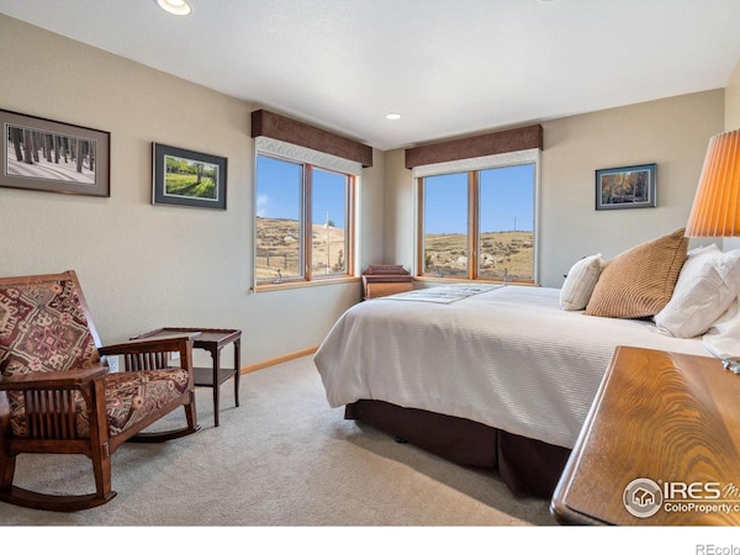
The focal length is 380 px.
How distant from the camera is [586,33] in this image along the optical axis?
224cm

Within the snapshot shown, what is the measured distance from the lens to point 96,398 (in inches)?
63.1

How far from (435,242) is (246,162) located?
2.44 m

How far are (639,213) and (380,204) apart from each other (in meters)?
2.88

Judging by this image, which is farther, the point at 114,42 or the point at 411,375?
the point at 114,42

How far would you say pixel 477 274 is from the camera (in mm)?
4420

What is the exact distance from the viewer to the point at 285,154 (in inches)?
147

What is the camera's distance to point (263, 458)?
2052mm

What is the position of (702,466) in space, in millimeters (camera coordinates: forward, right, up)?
(585, 531, -302)

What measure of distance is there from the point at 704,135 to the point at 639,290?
2241 mm

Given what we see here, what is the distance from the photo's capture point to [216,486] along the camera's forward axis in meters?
1.80

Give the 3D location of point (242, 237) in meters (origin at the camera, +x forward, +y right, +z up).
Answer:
(3.46, -1.16, 0.37)

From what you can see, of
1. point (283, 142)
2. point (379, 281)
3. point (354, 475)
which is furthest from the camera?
point (379, 281)

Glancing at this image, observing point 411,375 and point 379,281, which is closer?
point 411,375

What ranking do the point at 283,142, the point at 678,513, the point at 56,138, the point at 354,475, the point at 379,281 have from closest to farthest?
the point at 678,513 < the point at 354,475 < the point at 56,138 < the point at 283,142 < the point at 379,281

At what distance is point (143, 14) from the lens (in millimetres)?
2149

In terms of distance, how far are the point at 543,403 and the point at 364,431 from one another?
3.80 feet

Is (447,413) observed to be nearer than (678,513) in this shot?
No

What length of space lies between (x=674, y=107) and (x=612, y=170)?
641 mm

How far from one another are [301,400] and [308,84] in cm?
248

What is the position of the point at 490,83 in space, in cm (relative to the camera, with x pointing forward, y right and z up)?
(292, 95, 152)

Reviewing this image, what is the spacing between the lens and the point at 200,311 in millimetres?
3167

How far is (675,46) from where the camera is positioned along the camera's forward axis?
2361mm
